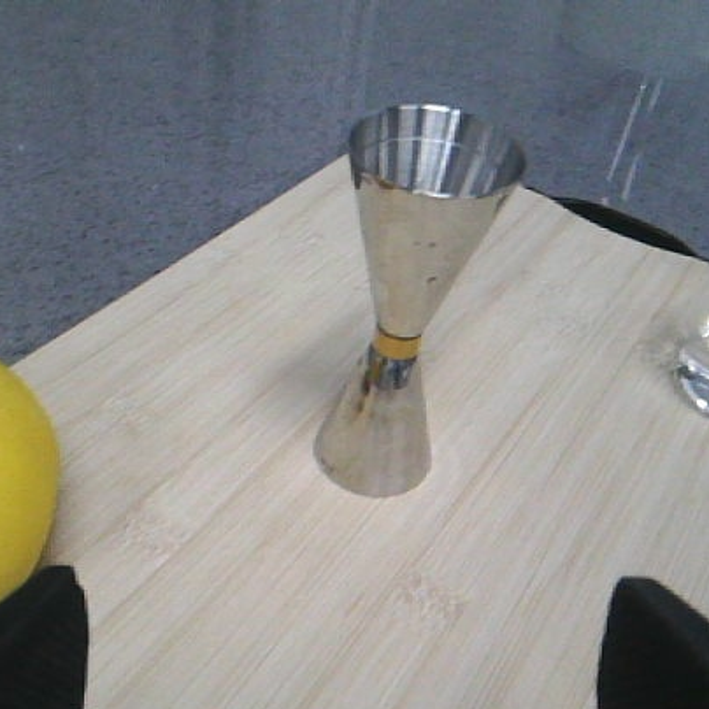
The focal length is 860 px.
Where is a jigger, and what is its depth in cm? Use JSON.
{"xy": [434, 171], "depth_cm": 24.1}
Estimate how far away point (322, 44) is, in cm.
59.5
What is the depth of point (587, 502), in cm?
29.5
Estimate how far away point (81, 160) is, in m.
0.451
